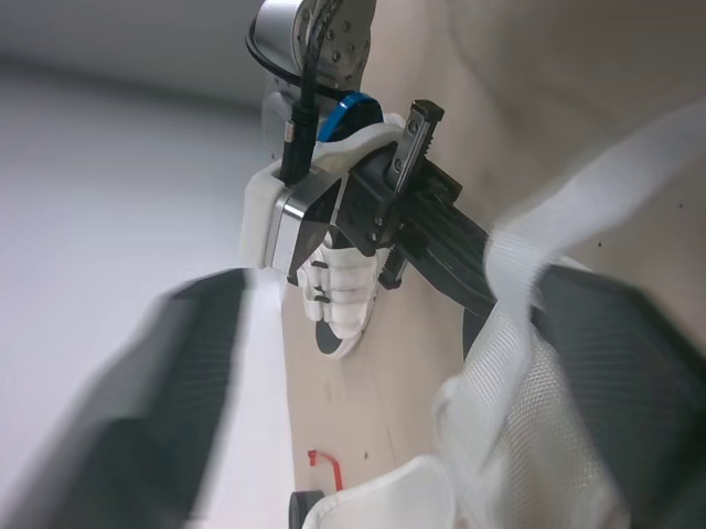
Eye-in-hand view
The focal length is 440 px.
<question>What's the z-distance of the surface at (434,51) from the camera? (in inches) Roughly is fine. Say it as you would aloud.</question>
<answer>fourteen inches</answer>
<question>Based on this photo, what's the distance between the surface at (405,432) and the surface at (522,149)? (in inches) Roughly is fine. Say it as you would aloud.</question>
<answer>nine inches</answer>
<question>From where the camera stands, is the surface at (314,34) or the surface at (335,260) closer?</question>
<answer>the surface at (314,34)</answer>
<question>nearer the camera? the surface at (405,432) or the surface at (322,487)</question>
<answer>the surface at (405,432)</answer>
